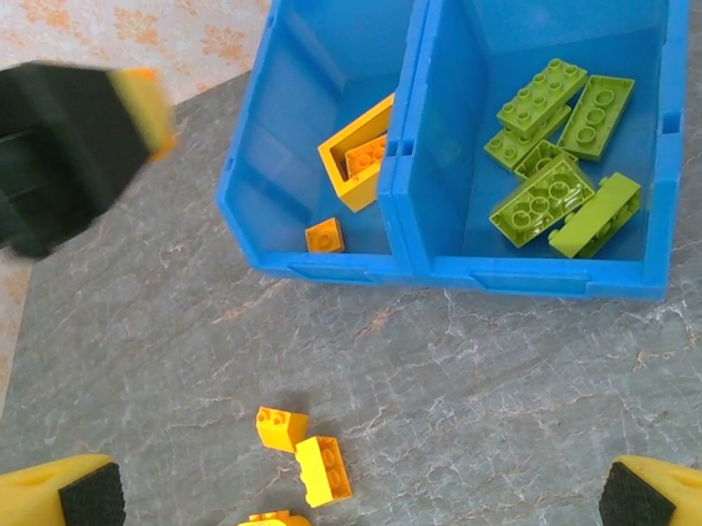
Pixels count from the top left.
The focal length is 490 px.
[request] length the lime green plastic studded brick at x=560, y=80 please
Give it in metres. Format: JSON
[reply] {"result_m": 0.064}
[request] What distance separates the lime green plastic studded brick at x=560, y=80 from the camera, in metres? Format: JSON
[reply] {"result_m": 0.365}
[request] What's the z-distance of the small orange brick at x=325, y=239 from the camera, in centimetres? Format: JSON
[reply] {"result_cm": 43.9}
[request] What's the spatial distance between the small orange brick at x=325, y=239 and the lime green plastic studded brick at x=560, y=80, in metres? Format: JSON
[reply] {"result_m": 0.227}
